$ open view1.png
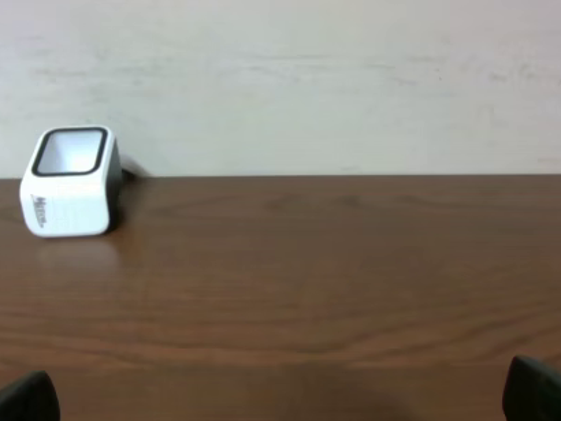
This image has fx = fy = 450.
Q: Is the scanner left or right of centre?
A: Left
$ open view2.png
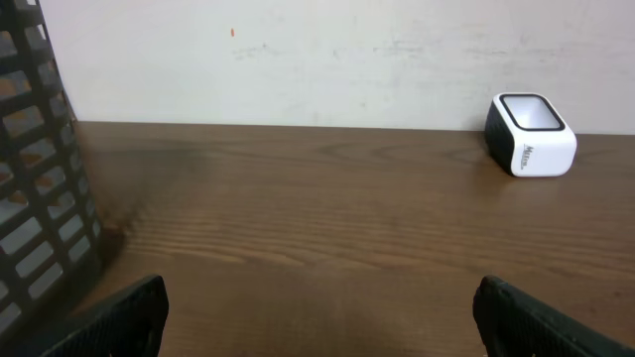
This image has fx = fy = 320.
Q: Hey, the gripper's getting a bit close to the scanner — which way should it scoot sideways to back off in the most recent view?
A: Left
